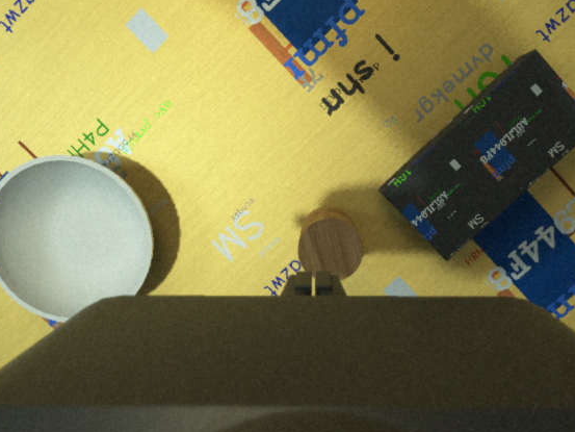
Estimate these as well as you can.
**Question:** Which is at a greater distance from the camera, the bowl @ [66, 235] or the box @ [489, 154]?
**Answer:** bowl

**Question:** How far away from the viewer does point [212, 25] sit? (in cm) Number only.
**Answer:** 27.1

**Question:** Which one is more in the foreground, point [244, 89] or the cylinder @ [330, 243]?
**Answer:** cylinder @ [330, 243]

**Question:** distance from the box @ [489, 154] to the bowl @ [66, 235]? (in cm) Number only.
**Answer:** 25.7

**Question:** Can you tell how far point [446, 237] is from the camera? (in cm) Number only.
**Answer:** 25.7

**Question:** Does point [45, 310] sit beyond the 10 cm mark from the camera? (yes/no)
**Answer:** yes

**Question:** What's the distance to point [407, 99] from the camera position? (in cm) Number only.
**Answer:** 27.0

